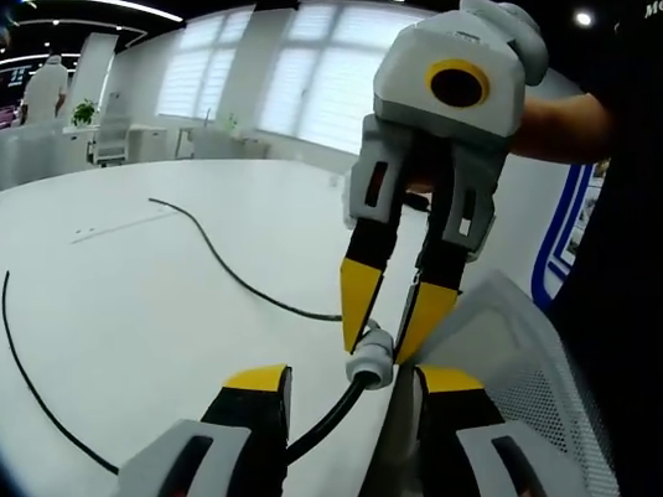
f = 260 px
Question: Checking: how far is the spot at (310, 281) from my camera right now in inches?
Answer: Roughly 18.3 in.

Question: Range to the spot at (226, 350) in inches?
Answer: I'd estimate 10.7 in.

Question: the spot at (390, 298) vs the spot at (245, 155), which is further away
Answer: I'd go with the spot at (245, 155).

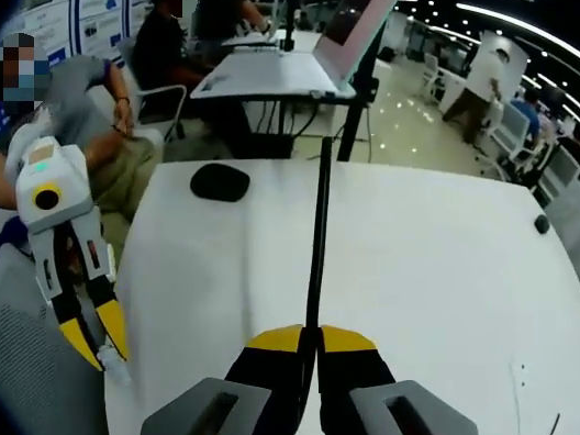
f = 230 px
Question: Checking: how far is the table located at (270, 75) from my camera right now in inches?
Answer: Roughly 14.6 in.

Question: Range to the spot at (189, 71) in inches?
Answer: I'd estimate 39.1 in.

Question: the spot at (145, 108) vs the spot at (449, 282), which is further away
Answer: I'd go with the spot at (145, 108).

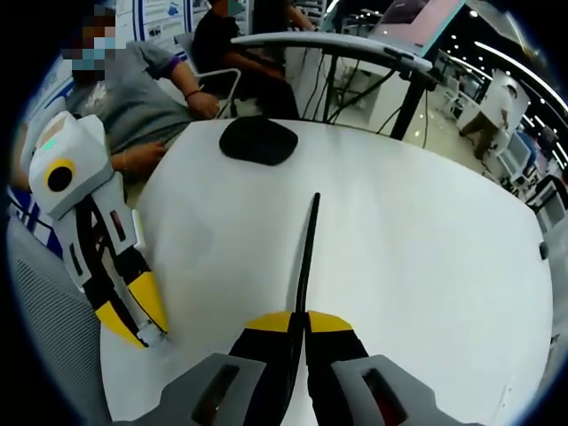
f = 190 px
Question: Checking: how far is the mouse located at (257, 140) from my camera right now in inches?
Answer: Roughly 8.2 in.

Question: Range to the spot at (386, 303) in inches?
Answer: I'd estimate 5.4 in.

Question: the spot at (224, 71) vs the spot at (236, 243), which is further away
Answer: I'd go with the spot at (224, 71).

